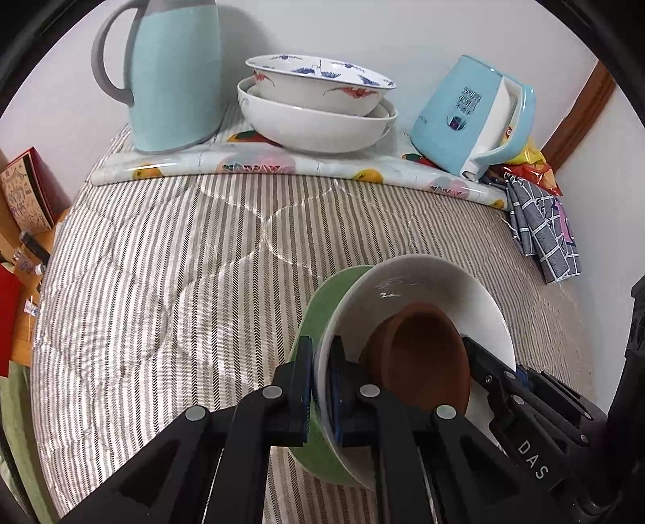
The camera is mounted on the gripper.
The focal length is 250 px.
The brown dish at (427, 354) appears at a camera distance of twelve centimetres.
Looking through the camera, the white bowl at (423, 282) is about thirteen centimetres away.
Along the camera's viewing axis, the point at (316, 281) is twenty centimetres out.
